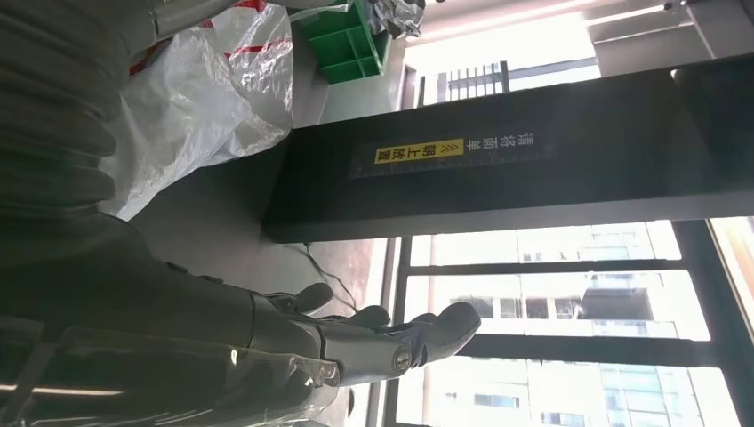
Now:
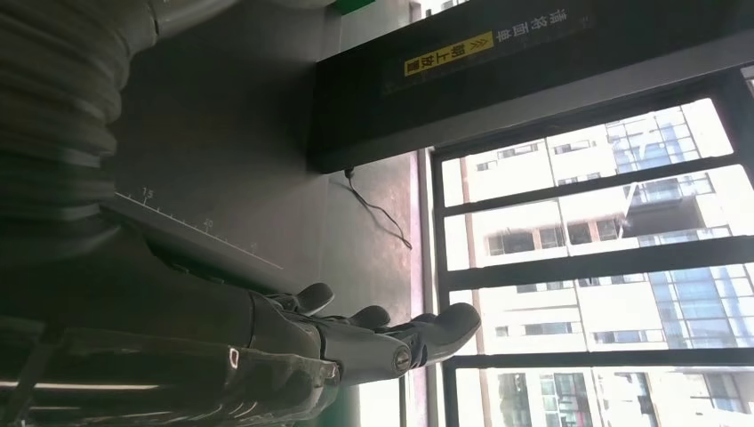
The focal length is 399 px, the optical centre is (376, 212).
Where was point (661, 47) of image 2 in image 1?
[615, 191]
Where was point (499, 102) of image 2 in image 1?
[459, 211]
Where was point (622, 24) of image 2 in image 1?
[583, 161]
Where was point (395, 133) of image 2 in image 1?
[354, 220]
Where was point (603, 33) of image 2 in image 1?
[565, 165]
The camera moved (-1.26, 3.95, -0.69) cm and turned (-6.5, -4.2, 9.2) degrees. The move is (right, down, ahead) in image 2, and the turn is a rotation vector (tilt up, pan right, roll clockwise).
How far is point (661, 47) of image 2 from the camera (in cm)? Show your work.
Same point in image 1: (615, 191)
Lens distortion: small
Without the rotation = (615, 191) rotated by (6.5, 4.2, -9.2) degrees = (651, 100)
Disparity in y = 100 - 47 = 53 px
Pixels from centre = 100 - 212 = -112 px
Depth = (focal length × move down - pixels from centre × move ahead) / disparity = (399 × 3.95 - (-112) × (-0.69)) / 53 = (1576.05 - 77.28) / 53 = 1498.77 / 53 = 28.3 cm
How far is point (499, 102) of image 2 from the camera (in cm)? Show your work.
Same point in image 1: (459, 211)
Lens distortion: small
Without the rotation = (459, 211) rotated by (6.5, 4.2, -9.2) degrees = (486, 149)
Disparity in y = 149 - 102 = 47 px
Pixels from centre = 149 - 212 = -63 px
Depth = (focal length × move down - pixels from centre × move ahead) / disparity = (399 × 3.95 - (-63) × (-0.69)) / 47 = (1576.05 - 43.47) / 47 = 1532.58 / 47 = 32.6 cm
